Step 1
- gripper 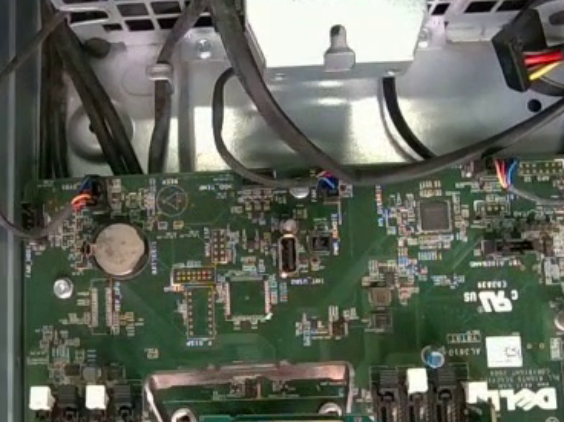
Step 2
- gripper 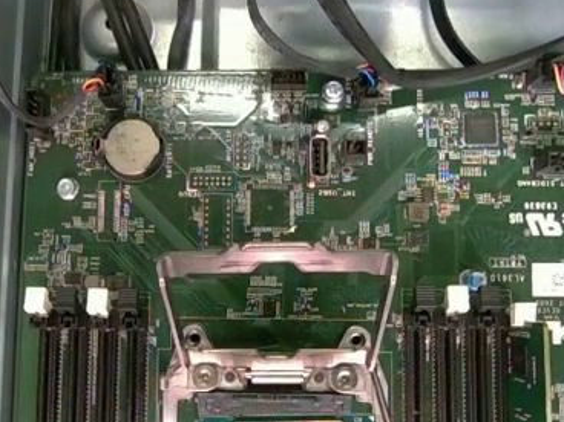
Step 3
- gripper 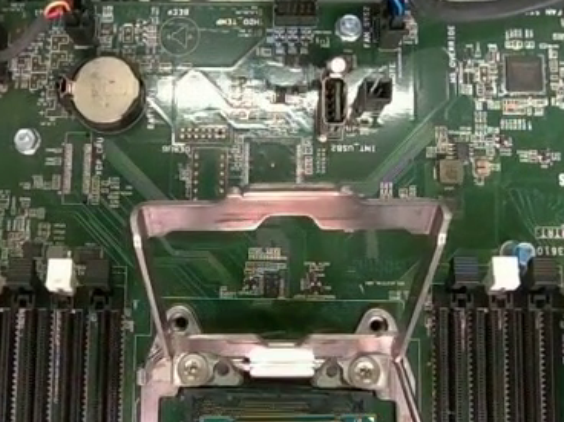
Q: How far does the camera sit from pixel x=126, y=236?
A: ~17.1cm.
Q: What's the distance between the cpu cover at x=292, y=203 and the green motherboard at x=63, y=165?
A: ~6.8cm.
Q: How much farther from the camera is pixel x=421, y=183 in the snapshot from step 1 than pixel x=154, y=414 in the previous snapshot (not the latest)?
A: 4.2cm.
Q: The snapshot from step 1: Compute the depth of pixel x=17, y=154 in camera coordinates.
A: ~23.7cm.
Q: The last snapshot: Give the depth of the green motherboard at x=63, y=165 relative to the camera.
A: ~17.5cm.
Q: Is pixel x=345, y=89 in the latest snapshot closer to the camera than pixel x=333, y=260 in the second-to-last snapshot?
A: Yes.
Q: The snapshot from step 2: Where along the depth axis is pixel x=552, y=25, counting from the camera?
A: ~24.0cm.
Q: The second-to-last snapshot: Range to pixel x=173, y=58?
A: ~23.5cm.
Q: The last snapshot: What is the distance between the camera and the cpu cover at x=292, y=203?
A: ~17.4cm.
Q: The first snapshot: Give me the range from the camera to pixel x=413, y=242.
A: ~23.8cm.
